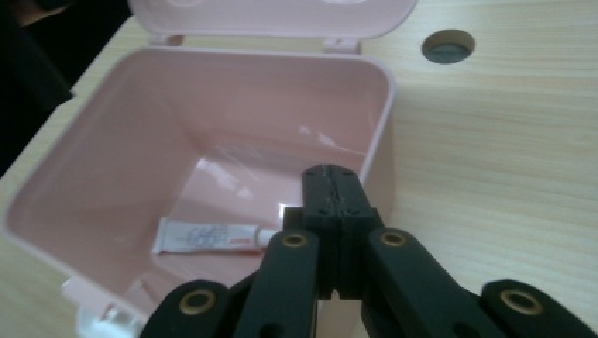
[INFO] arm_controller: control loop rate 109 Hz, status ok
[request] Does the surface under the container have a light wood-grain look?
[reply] Yes, it does.
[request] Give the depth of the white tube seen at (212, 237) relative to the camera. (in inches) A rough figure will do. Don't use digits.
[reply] eleven inches
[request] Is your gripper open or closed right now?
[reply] Your gripper is closed, with its fingers together.
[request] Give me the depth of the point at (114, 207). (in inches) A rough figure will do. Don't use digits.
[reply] eleven inches
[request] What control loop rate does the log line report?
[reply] The log line reports a control loop rate of 109 Hz.
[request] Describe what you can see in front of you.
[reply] An open pink plastic box sits on a light wood-grain surface, with a small white tube lying inside it. Your black gripper reaches in from the bottom of the view, and there is a round hole in the surface at the upper right.
